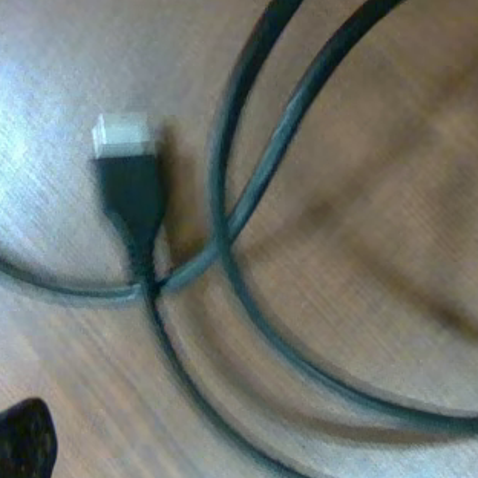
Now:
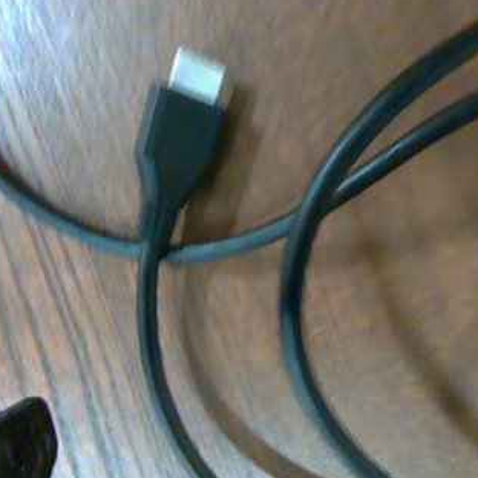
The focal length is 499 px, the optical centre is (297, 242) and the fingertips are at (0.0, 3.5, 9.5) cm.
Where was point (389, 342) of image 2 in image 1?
[369, 286]
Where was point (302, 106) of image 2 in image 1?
[213, 118]
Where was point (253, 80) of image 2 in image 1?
[173, 113]
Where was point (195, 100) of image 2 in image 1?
[125, 154]
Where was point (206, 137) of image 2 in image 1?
[149, 177]
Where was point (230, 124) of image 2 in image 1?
[165, 159]
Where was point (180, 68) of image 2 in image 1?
[100, 138]
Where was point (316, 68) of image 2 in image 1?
[214, 81]
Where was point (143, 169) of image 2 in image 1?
[113, 223]
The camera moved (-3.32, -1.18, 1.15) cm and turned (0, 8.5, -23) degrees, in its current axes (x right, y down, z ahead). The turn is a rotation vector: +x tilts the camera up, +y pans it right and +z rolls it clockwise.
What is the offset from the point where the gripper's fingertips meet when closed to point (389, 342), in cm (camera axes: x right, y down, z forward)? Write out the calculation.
Match in image 1: (369, 286)
Lens distortion: small
Without the rotation = (369, 286) rotated by (0, -8.5, 23) degrees = (274, 296)
Disparity in x = 274 − 389 = -115 px
Pixels from centre = 274 − 297 = -23 px
Depth = (focal length × move right − pixels from centre × move ahead) ÷ disparity = (499 × (-3.32) − (-23) × 1.15) ÷ (-115) = (-1656.68 − (-26.45)) ÷ (-115) = -1630.23 ÷ (-115) = 14.2 cm
Right of the camera = (x − centre x) × depth ÷ focal length = (389 − 297) × 14.2 ÷ 499 = 2.6 cm
Down from the camera = (y − centre y) × depth ÷ focal length = (342 − 242) × 14.2 ÷ 499 = 2.8 cm
Offset = (right, down, depth) − fingertips = (2.6, 2.8, 14.2) − (0.0, 3.5, 9.5) = (2.6, -0.7, 4.7) cm
Would closing now pinch that exact spot? no
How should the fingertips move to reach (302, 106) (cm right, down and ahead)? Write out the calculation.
Match in image 1: (213, 118)
Lens distortion: small
Without the rotation = (213, 118) rotated by (0, -8.5, 23) degrees = (194, 76)
Disparity in x = 194 − 302 = -108 px
Pixels from centre = 194 − 297 = -103 px
Depth = (focal length × move right − pixels from centre × move ahead) ÷ disparity = (499 × (-3.32) − (-103) × 1.15) ÷ (-108) = (-1656.68 − (-118.45)) ÷ (-108) = -1538.23 ÷ (-108) = 14.2 cm
Right of the camera = (x − centre x) × depth ÷ focal length = (302 − 297) × 14.2 ÷ 499 = 0.1 cm
Down from the camera = (y − centre y) × depth ÷ focal length = (106 − 242) × 14.2 ÷ 499 = -3.9 cm
Offset = (right, down, depth) − fingertips = (0.1, -3.9, 14.2) − (0.0, 3.5, 9.5) = (0.1, -7.4, 4.7) cm
Would closing now pinch that exact spot? no
